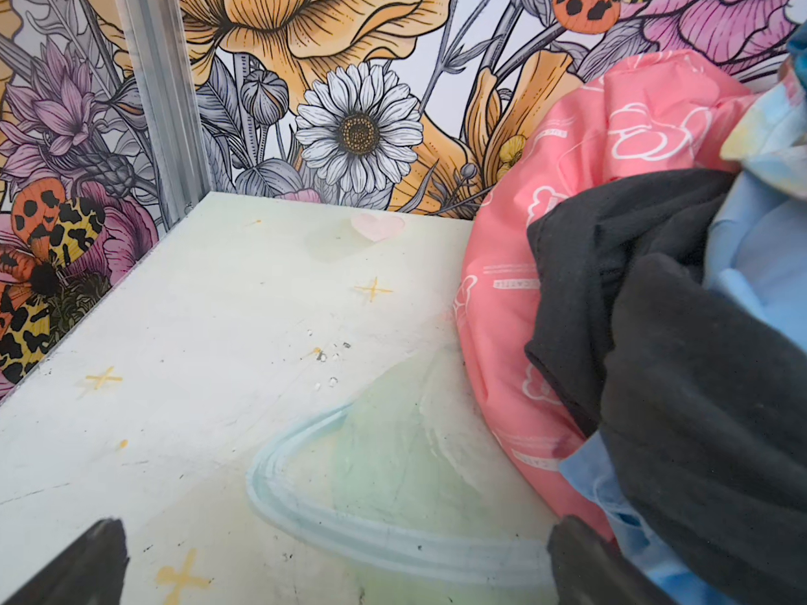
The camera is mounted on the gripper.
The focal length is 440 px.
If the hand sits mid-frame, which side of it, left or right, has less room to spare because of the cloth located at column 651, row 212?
Right.
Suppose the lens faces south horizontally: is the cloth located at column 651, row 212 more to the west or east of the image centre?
West.
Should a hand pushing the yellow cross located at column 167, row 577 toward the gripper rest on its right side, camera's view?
No.
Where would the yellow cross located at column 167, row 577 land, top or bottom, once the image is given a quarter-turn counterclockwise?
Bottom.
